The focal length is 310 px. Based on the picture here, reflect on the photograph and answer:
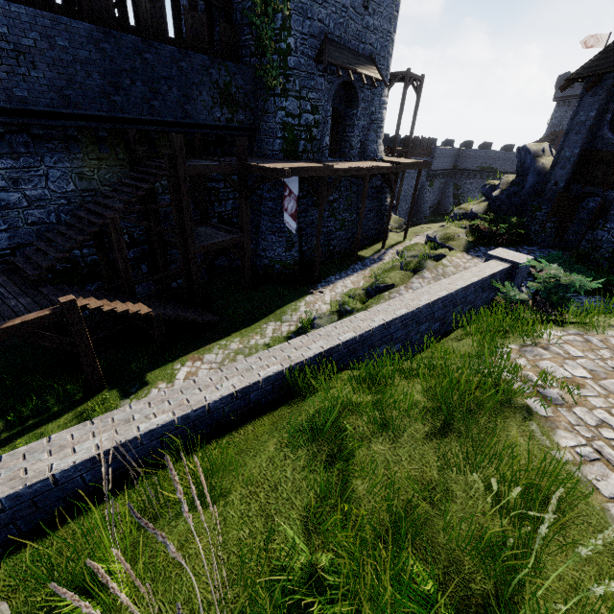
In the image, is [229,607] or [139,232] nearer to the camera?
[229,607]

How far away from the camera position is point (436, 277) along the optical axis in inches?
539

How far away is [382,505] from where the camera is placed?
8.93 feet

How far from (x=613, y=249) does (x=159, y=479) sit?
685 inches

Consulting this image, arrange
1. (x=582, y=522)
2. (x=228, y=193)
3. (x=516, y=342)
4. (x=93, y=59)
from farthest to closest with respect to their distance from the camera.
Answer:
(x=228, y=193) > (x=93, y=59) > (x=516, y=342) > (x=582, y=522)

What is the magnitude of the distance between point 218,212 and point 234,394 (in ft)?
50.3

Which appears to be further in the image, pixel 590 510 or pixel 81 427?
pixel 81 427

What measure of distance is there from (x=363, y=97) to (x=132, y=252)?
54.1ft

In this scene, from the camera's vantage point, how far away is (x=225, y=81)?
14477 millimetres

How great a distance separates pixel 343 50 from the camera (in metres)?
16.4

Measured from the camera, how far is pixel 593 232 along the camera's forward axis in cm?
1337

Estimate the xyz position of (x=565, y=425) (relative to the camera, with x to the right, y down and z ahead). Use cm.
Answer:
(308, 141, 365)

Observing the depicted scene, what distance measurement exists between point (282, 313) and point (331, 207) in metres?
9.20

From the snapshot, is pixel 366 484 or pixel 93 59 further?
pixel 93 59

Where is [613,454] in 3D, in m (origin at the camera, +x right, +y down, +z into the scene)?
(3.34, 1.60, 3.34)

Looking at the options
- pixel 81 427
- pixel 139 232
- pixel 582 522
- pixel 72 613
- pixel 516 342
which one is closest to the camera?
pixel 72 613

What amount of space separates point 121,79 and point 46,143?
3.54 metres

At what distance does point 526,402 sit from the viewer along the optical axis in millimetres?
3955

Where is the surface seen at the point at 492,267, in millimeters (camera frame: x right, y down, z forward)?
(5154, -1105, 8523)

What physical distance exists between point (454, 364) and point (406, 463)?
205 centimetres

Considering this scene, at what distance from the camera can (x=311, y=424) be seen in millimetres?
3498

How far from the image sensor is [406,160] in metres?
22.3

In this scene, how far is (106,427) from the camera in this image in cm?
331
